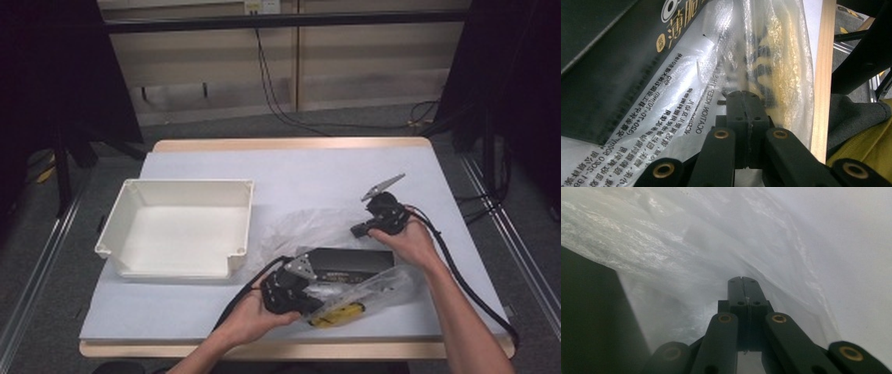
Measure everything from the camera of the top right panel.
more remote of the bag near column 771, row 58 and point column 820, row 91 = Point column 820, row 91
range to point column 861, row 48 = 0.319 meters
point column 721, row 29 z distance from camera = 0.122 meters
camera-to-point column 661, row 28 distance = 0.093 meters
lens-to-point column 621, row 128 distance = 0.095 meters
